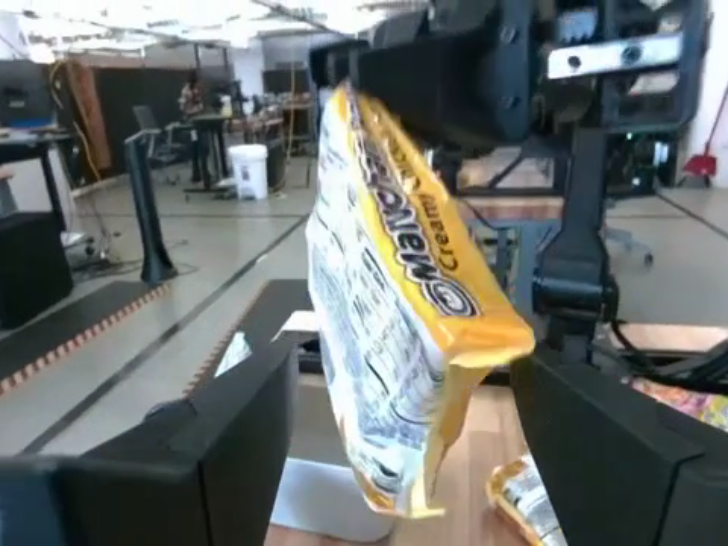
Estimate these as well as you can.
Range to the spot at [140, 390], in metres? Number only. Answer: 2.16
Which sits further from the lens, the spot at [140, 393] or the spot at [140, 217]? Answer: spot at [140, 217]
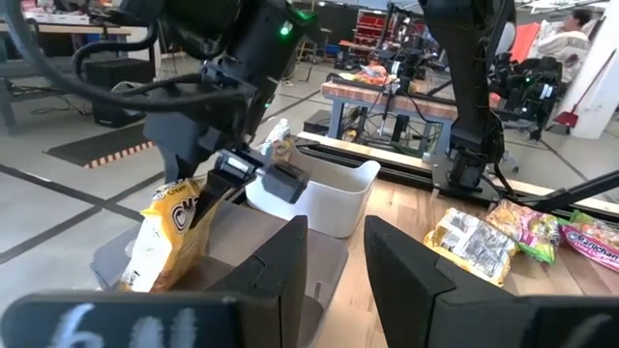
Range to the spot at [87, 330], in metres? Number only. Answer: 0.04
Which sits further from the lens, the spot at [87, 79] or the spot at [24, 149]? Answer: spot at [87, 79]
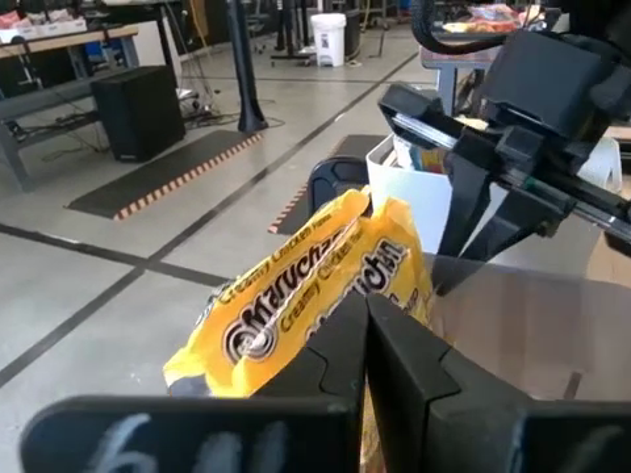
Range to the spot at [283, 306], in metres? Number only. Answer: 0.16
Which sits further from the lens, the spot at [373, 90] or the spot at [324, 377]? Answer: spot at [373, 90]
